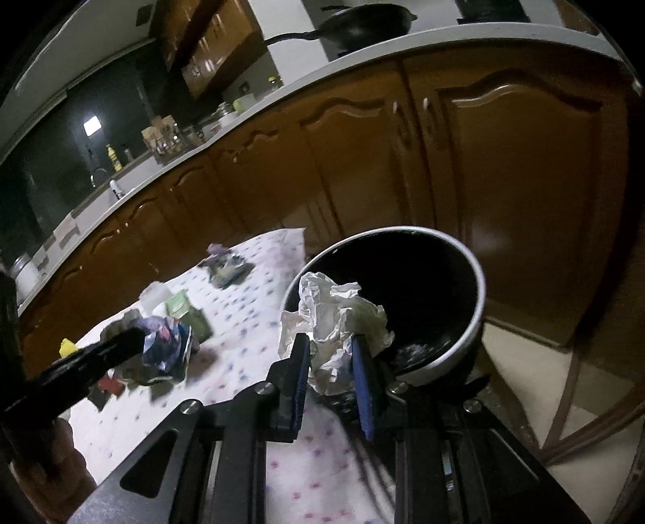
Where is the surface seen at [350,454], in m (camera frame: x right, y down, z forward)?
(0.019, 0.147, 0.167)

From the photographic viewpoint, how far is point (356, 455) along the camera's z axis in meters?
0.17

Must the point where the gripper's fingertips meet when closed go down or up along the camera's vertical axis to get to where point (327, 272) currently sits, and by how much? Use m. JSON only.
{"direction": "up", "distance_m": 0.042}

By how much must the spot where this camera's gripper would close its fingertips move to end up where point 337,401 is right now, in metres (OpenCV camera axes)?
(0.007, 0.066, 0.057)

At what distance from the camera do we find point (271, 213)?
1.23 meters

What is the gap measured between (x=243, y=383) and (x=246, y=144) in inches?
40.97

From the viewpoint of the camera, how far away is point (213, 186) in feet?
4.61

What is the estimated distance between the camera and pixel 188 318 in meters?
0.28

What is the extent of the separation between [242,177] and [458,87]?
115.0 centimetres

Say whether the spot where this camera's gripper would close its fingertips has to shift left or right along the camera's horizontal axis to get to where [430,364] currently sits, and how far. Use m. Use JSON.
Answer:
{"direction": "right", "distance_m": 0.070}

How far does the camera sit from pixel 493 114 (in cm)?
29.8

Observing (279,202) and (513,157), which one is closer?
(513,157)

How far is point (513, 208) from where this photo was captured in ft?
1.28

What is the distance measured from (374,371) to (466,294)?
0.18 meters

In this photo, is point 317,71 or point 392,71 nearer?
point 392,71

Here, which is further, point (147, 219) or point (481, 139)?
point (147, 219)

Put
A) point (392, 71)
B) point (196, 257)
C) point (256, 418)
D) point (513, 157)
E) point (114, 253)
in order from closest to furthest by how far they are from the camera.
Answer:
point (256, 418) < point (513, 157) < point (392, 71) < point (114, 253) < point (196, 257)

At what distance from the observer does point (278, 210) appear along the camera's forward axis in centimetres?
116.1

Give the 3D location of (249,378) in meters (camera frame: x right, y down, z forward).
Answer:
(-0.077, 0.101, 0.224)

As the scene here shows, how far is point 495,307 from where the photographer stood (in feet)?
1.94

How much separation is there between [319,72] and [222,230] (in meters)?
1.29

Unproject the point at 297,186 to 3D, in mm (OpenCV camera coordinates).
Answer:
(-115, -348, 907)

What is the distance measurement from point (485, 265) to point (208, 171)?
1.55 meters

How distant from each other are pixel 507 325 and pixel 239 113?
1.63 m

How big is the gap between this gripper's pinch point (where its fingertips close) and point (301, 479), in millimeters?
116

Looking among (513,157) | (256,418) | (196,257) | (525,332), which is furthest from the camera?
(196,257)

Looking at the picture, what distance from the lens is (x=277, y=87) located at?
1193 mm
